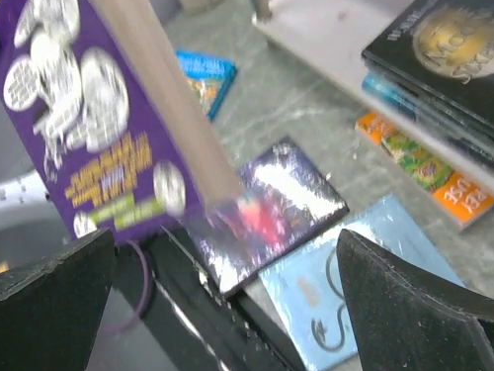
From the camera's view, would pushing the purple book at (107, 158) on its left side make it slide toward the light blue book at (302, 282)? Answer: yes
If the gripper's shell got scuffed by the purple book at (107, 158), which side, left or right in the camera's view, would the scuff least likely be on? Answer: right
